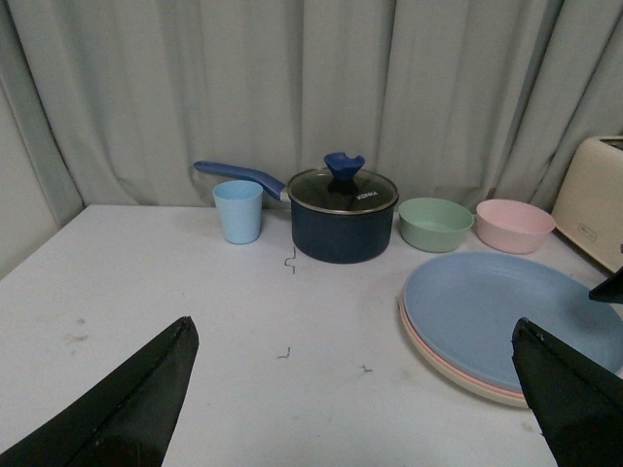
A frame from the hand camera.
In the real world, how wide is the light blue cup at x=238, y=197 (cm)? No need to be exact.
6 centimeters.
